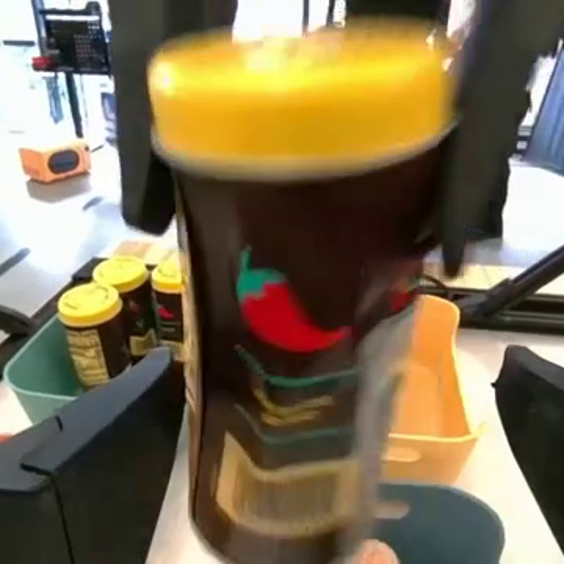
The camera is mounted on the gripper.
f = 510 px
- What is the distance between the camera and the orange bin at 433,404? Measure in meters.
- It's 0.472 meters away.
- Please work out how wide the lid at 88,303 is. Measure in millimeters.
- Looks like 50 millimeters.
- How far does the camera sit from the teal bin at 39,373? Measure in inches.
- 16.6 inches from the camera.
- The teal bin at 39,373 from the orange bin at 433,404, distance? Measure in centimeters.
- Around 34.8 centimeters.
